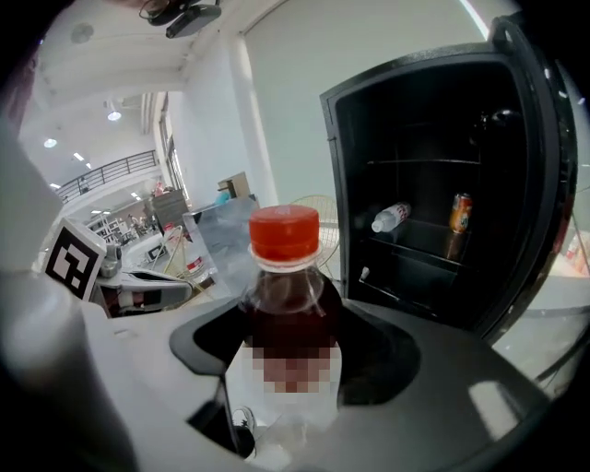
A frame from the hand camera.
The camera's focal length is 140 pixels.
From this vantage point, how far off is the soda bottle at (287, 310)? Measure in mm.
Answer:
Somewhere near 79 millimeters.
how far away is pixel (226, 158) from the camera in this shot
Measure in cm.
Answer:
Roughly 111.5 centimeters from the viewpoint.
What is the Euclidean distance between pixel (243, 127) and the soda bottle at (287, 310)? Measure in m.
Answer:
Around 1.233 meters.
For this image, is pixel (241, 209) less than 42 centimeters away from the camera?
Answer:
no
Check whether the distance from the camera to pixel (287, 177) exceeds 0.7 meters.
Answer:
yes
